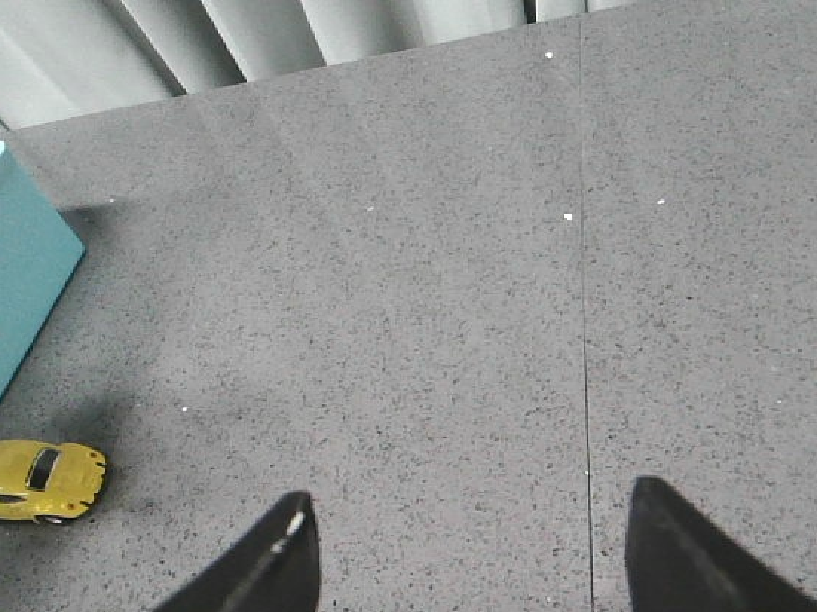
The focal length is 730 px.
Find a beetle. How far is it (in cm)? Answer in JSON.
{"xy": [49, 482], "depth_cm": 42.4}
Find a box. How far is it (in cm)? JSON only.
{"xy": [28, 268], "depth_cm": 53.7}
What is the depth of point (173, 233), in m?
0.581
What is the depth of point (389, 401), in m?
0.428
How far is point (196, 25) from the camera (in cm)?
67.9
